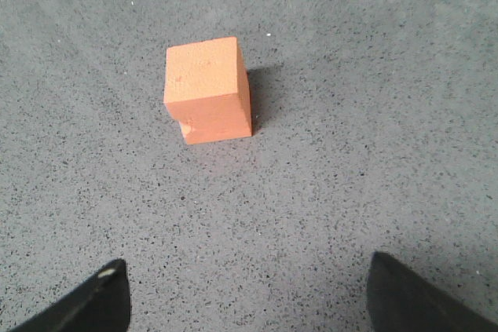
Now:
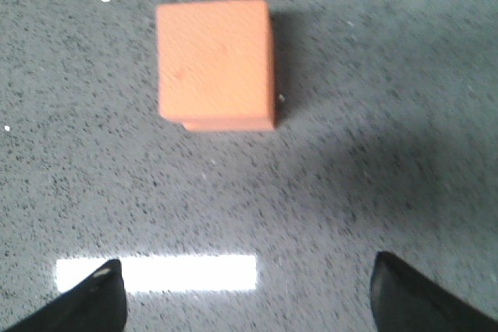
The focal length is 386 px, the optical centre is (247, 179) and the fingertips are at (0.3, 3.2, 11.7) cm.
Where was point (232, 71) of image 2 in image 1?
[214, 72]
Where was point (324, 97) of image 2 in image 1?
[288, 112]
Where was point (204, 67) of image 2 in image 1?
[195, 73]
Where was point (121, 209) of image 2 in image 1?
[129, 206]
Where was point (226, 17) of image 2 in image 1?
[211, 47]
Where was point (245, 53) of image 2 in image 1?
[222, 62]
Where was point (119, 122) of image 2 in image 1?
[135, 146]
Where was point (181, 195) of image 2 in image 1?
[179, 190]
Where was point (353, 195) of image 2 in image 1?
[316, 172]
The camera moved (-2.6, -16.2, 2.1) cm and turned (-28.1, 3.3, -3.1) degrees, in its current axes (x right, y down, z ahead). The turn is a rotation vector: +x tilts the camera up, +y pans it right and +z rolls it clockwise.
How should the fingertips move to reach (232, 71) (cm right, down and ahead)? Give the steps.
Match in image 1: (214, 72)
Lens distortion: small
Corrected for the turn = (214, 72) rotated by (28.1, -3.3, 3.1) degrees = (190, -194)
Disparity in y = -194 - 71 = -265 px
Pixels from centre = -194 - 179 = -373 px
Depth = (focal length * move down - pixels from centre * move ahead) / disparity = (386 * (-16.2) - (-373) * 2.1) / (-265) = (-6253.2 - (-783.3)) / (-265) = -5469.9 / (-265) = 20.6 cm
Right of the camera = (x - centre x) * depth / focal length = (232 - 247) * 20.6 / 386 = -0.8 cm
Down from the camera = (y - centre y) * depth / focal length = (71 - 179) * 20.6 / 386 = -5.8 cm
From the fingertips = (right, down, depth) - fingertips = (-0.8, -5.8, 20.6) - (0.3, 3.2, 11.7) = (-1.1, -9.0, 8.9) cm
Between the fingers? no
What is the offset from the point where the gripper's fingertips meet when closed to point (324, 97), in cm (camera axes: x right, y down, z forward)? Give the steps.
Match in image 1: (288, 112)
Lens distortion: small
Corrected for the turn = (288, 112) rotated by (28.1, -3.3, 3.1) degrees = (283, -118)
Disparity in y = -118 - 97 = -215 px
Pixels from centre = -118 - 179 = -297 px
Depth = (focal length * move down - pixels from centre * move ahead) / disparity = (386 * (-16.2) - (-297) * 2.1) / (-215) = (-6253.2 - (-623.7)) / (-215) = -5629.5 / (-215) = 26.2 cm
Right of the camera = (x - centre x) * depth / focal length = (324 - 247) * 26.2 / 386 = 5.2 cm
Down from the camera = (y - centre y) * depth / focal length = (97 - 179) * 26.2 / 386 = -5.6 cm
From the fingertips = (right, down, depth) - fingertips = (5.2, -5.6, 26.2) - (0.3, 3.2, 11.7) = (4.9, -8.8, 14.5) cm
Between the fingers? no
